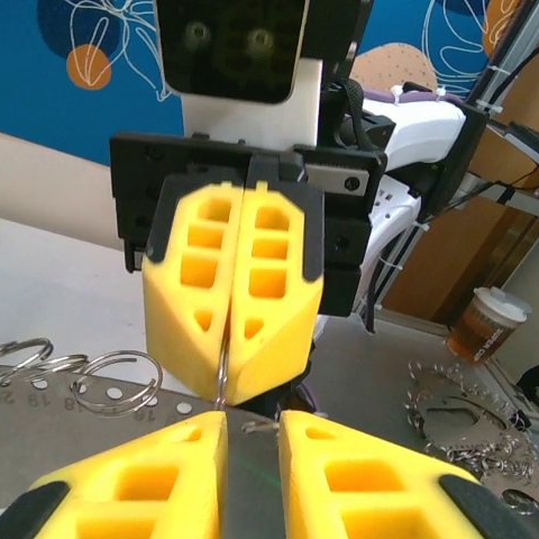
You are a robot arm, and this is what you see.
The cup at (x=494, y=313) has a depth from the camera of 76cm.
